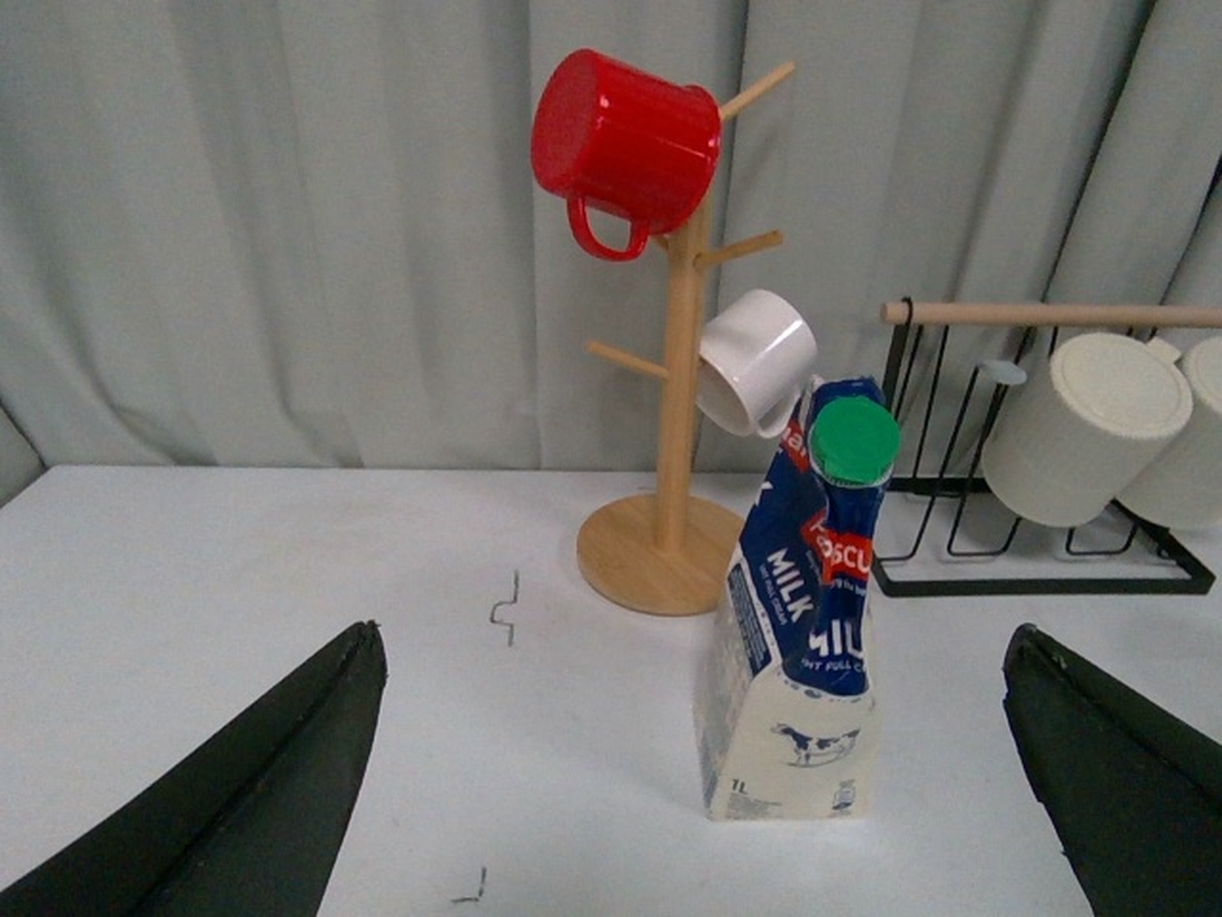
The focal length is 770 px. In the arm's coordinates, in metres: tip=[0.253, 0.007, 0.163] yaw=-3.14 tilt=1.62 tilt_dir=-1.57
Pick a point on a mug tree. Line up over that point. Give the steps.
Mug tree: pixel (676, 419)
Spot straight below the gripper: below the image
Error right in the image ≈ 0.036 m
Error up in the image ≈ 0.346 m
Image right, in the arm's axes = (cos(yaw), sin(yaw)) = (cos(-3.14), sin(-3.14)) = (-1.000, -0.002)
Image up, in the arm's axes = (-sin(yaw), cos(yaw)) = (0.002, -1.000)
Move = error right × image right + error up × image up = 0.036 × (-1.000, -0.002) + 0.346 × (0.002, -1.000) = (-0.035, -0.346) m
New position = tip + move = (0.253, 0.007) + (-0.035, -0.346) = (0.218, -0.339) m
Length of the move = √((-0.035)² + (-0.346)²) = 0.348 m
Lined up before the move (within 0.02 m)? 0.348 ≥ 0.02, so no
